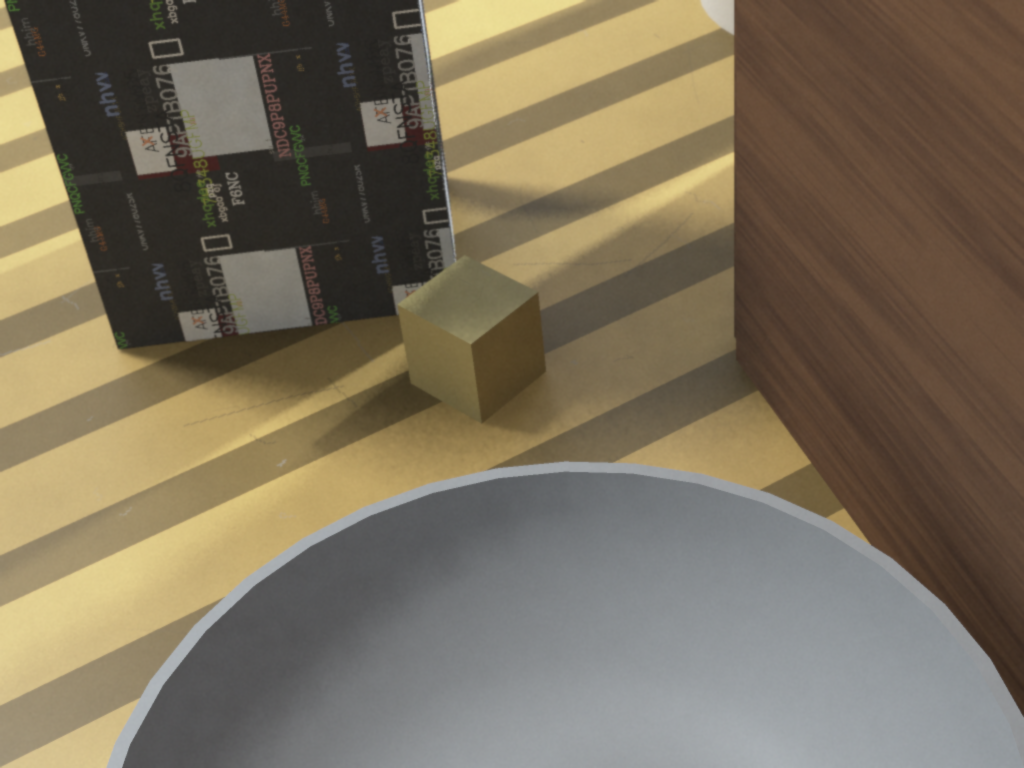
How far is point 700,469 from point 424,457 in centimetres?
6.9

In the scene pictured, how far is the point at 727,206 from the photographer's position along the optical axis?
1.597 feet

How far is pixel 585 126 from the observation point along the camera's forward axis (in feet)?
1.720

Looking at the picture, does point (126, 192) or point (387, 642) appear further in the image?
point (126, 192)

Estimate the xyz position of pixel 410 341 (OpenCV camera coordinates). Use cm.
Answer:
(-2.6, -1.1, 43.0)

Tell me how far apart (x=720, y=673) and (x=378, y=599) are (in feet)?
0.241

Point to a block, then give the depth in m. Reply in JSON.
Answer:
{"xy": [473, 338], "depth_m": 0.411}

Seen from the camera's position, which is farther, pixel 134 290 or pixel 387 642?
pixel 134 290

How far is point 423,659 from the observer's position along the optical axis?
0.356 m

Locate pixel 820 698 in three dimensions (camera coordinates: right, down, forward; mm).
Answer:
(62, 63, 337)

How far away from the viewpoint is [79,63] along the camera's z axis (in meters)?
0.402

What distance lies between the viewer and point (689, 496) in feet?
1.154

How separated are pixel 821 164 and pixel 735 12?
0.164 ft

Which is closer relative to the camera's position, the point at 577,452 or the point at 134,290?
the point at 577,452

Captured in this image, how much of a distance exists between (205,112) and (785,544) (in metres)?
0.180

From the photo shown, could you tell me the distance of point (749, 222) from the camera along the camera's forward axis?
0.399m

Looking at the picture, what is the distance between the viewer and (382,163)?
0.429 metres

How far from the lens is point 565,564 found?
1.183 feet
